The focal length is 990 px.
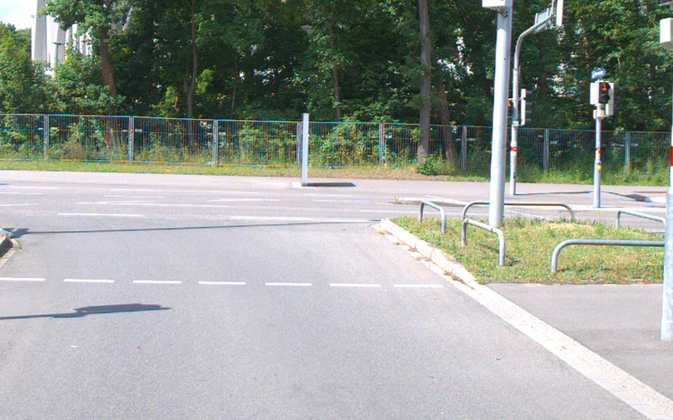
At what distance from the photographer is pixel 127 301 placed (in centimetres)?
901

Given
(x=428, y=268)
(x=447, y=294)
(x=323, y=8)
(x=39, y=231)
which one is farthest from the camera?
(x=323, y=8)

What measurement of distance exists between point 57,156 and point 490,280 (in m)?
32.6

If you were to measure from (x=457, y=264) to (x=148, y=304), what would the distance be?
13.4ft

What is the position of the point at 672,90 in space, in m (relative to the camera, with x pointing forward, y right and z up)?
(44.74, 15.02, 5.12)

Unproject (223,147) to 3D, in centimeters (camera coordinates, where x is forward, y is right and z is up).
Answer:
(4227, -487, 258)

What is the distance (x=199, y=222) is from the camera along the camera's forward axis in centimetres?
1611

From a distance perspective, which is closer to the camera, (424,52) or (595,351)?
(595,351)

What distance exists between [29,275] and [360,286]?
354 cm

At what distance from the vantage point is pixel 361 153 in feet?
140

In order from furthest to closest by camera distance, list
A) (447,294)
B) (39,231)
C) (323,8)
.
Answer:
(323,8)
(39,231)
(447,294)

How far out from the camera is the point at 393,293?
9956mm

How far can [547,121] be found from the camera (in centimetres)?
4366

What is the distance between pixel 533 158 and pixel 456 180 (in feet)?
21.8

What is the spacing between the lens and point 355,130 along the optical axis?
4373cm

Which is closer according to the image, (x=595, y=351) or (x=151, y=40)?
(x=595, y=351)

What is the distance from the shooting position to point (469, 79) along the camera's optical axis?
44613mm

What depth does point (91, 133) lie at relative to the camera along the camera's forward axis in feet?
143

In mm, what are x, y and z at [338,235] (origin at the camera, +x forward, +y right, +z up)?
(15048, 22, -360)

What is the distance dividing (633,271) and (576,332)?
342cm

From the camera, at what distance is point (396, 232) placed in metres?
15.3

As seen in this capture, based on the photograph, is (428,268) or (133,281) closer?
(133,281)

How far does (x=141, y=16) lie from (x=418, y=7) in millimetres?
12816
